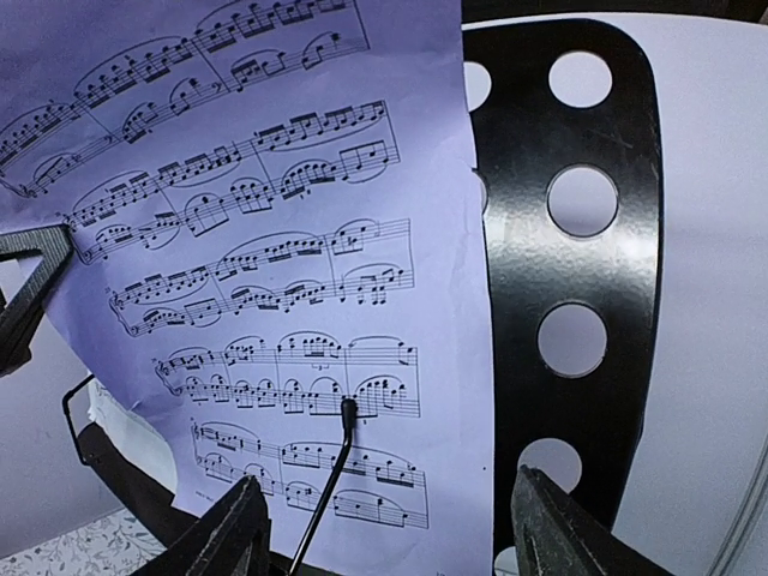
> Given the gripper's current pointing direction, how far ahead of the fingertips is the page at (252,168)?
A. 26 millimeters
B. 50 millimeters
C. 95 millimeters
C. 95 millimeters
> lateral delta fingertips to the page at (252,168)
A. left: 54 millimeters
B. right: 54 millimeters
A. left: 54 millimeters
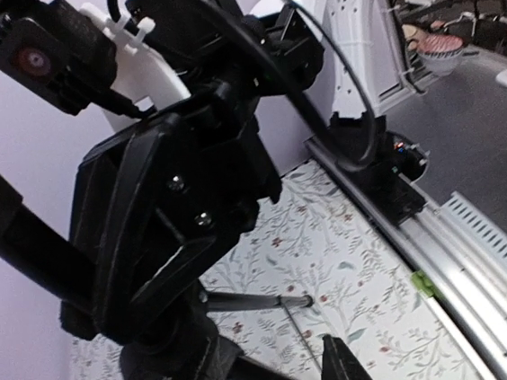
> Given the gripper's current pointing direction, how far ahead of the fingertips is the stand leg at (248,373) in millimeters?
13 millimeters.
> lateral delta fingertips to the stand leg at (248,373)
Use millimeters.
Left: 10 millimeters.
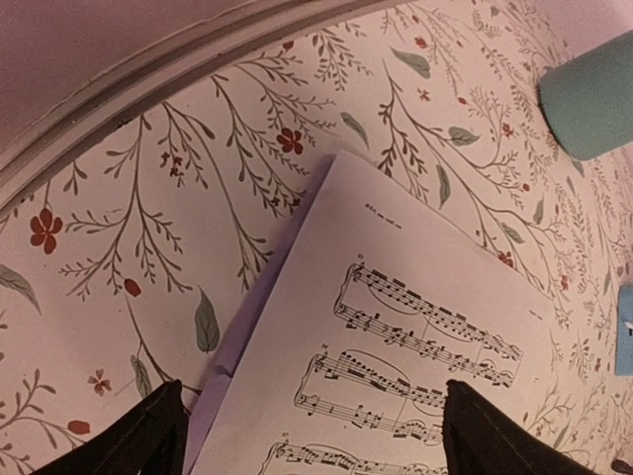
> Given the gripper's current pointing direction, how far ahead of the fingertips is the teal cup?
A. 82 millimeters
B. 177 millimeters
B. 177 millimeters
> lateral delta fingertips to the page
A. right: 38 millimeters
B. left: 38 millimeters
A. right: 38 millimeters
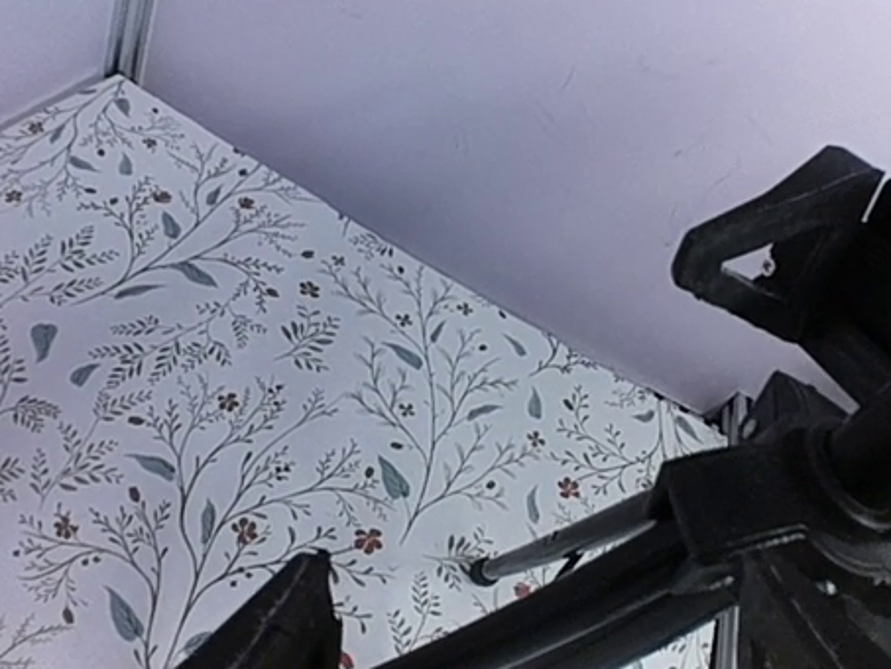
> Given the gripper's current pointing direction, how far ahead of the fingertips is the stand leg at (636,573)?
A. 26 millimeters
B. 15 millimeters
B. 15 millimeters
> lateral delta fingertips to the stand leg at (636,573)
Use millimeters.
Right: 18 millimeters.
